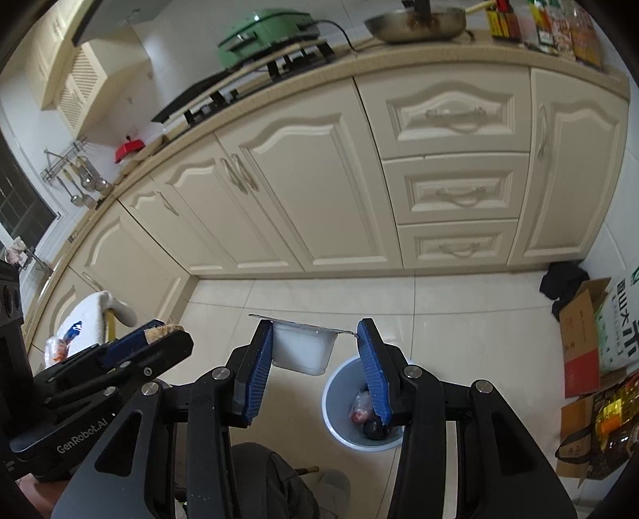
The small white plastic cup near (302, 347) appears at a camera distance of 10.9 cm.
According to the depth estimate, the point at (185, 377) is 96.7 cm from the camera.
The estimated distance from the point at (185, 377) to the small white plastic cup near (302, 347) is 116.9 cm.
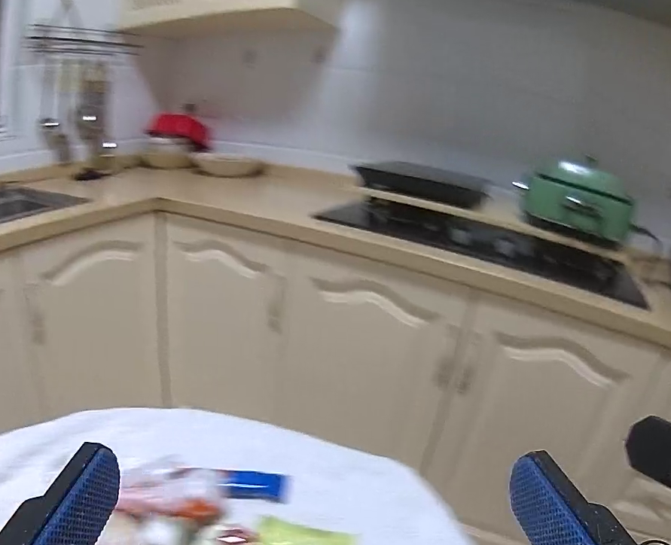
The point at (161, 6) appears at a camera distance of 139.8 cm.
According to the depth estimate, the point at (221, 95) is 170.3 cm from the camera.
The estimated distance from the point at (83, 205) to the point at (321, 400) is 79.1 cm.
